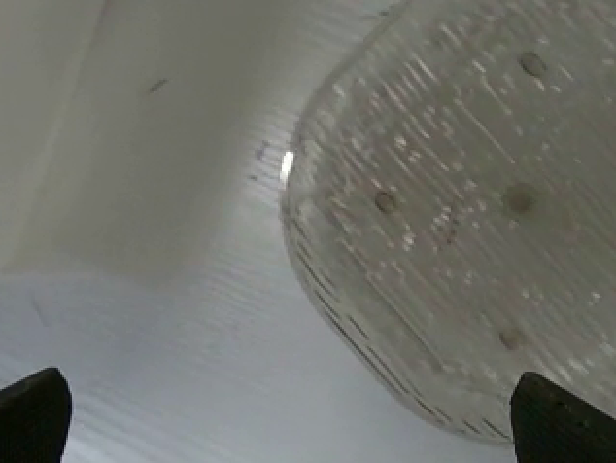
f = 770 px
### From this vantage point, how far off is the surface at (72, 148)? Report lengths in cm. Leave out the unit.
29.6

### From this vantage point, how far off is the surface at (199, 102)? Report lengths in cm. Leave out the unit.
28.4

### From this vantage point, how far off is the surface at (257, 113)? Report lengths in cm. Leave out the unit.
27.9

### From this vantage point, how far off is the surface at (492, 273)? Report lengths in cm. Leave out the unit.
25.7

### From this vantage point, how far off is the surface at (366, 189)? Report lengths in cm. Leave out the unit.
26.9

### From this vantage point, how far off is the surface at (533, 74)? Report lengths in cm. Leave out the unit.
25.6

